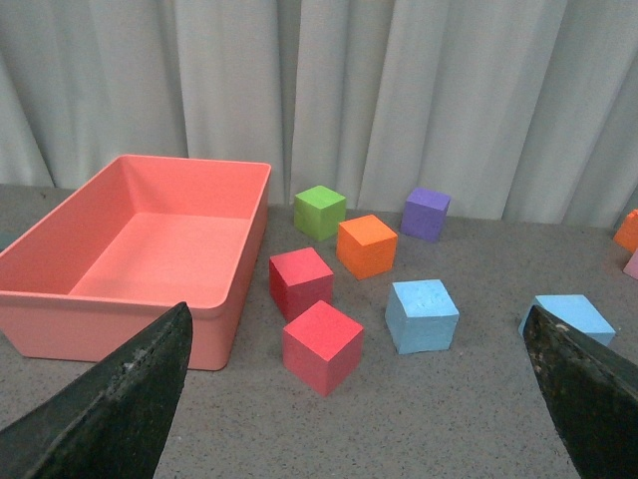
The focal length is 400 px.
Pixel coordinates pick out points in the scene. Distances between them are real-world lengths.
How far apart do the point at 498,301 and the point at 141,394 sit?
21.38 inches

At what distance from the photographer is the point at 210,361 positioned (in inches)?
16.02

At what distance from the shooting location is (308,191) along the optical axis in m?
0.65

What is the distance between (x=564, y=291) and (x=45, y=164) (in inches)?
35.70

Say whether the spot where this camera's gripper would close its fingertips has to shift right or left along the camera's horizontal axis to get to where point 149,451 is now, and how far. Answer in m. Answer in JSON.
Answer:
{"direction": "left", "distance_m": 0.045}

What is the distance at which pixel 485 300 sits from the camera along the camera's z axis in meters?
0.54

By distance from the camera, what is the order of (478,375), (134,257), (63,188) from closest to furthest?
1. (478,375)
2. (134,257)
3. (63,188)

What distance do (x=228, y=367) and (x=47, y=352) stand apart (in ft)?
0.62

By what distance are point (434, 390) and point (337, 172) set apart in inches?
16.15

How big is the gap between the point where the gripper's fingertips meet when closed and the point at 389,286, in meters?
0.46

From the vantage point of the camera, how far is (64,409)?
6.4 cm

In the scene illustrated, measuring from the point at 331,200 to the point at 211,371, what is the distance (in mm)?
320

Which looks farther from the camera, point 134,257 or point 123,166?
point 123,166

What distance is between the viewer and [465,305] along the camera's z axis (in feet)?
1.74

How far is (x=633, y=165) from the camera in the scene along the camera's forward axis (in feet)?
2.18

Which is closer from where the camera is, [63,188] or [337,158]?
[337,158]

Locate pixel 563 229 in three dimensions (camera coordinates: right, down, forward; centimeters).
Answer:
(44.6, -3.0, 71.8)

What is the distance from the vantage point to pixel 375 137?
25.12 inches

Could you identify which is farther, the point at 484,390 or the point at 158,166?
the point at 158,166

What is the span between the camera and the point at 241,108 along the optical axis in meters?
0.64

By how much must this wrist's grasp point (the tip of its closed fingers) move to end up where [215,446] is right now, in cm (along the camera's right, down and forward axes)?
(-10.2, 16.1, 25.2)

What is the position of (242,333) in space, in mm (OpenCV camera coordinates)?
(-88, 103, 465)

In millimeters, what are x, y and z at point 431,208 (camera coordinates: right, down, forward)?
(177, -59, 625)

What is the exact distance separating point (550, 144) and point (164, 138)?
65.1 cm

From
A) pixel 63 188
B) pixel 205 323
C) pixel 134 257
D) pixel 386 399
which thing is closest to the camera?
pixel 205 323

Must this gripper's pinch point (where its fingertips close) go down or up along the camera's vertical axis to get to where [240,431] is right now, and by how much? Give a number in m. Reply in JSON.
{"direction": "down", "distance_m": 0.153}

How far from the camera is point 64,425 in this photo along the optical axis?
61mm
